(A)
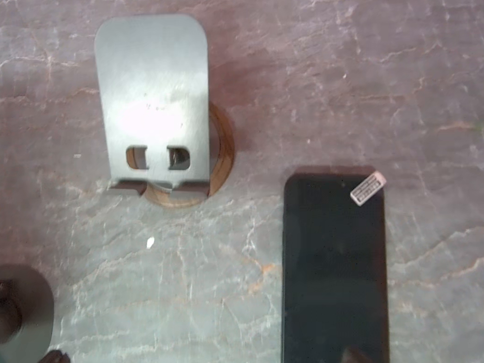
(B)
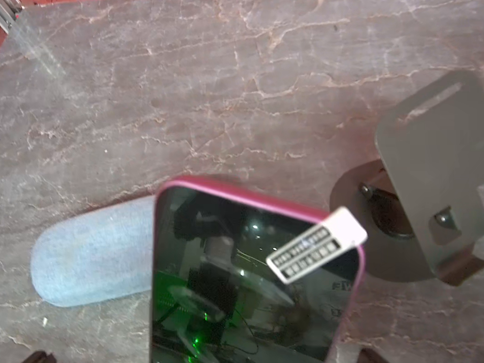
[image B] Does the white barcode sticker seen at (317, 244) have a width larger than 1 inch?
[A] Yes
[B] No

[B]

